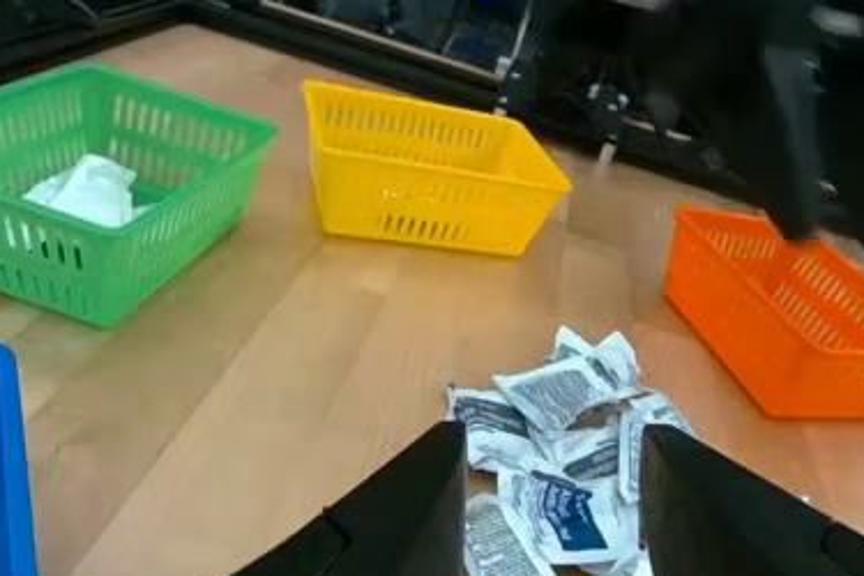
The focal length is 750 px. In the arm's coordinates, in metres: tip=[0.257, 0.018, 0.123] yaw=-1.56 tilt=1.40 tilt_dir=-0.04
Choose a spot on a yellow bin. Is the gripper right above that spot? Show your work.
Yellow bin: pixel (436, 176)
Spot straight below the gripper: below the picture
Error right in the picture ≈ -0.015 m
Error up in the picture ≈ 0.312 m
Picture right, in the arm's axes = (cos(yaw), sin(yaw)) = (cos(-1.56), sin(-1.56)) = (0.011, -1.000)
Picture up, in the arm's axes = (-sin(yaw), cos(yaw)) = (1.000, 0.011)
Move = error right × picture right + error up × picture up = -0.015 × (0.011, -1.000) + 0.312 × (1.000, 0.011) = (0.312, 0.018) m
Target = tip + move = (0.257, 0.018) + (0.312, 0.018) = (0.569, 0.036) m
Distance to move = √(0.312² + 0.018²) = 0.313 m
Lined up (within 0.02 m)? 0.313 ≥ 0.02, so no
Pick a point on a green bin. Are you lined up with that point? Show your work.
Green bin: pixel (93, 107)
Spot straight below the gripper: below the picture
Error right in the picture ≈ -0.201 m
Error up in the picture ≈ 0.317 m
Picture right, in the arm's axes = (cos(yaw), sin(yaw)) = (cos(-1.56), sin(-1.56)) = (0.011, -1.000)
Picture up, in the arm's axes = (-sin(yaw), cos(yaw)) = (1.000, 0.011)
Move = error right × picture right + error up × picture up = -0.201 × (0.011, -1.000) + 0.317 × (1.000, 0.011) = (0.315, 0.204) m
Target = tip + move = (0.257, 0.018) + (0.315, 0.204) = (0.572, 0.222) m
Distance to move = √(0.315² + 0.204²) = 0.375 m
Lined up (within 0.02 m)? 0.375 ≥ 0.02, so no
